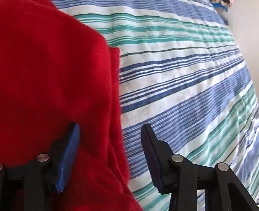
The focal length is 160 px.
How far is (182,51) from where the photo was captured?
8.04 inches

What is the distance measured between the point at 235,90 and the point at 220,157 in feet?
0.533

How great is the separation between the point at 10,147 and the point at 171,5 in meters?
0.291

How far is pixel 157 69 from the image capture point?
6.65 inches

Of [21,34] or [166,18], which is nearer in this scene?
[21,34]

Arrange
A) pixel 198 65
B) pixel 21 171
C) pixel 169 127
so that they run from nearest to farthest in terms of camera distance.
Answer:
pixel 21 171 < pixel 169 127 < pixel 198 65

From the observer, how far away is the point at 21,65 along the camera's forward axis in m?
0.095

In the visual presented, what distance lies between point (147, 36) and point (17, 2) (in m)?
0.144

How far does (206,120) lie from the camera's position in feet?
0.669

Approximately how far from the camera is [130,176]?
12.9cm

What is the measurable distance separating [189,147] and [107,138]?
11.1 cm

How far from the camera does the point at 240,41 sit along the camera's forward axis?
132.9 centimetres

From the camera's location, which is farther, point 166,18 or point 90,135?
point 166,18

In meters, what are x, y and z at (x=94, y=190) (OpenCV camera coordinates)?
(-0.022, 0.059, 0.097)

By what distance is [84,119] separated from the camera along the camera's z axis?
0.367ft

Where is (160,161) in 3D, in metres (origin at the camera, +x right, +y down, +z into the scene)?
(0.017, 0.029, 0.078)

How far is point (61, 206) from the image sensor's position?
0.282 feet
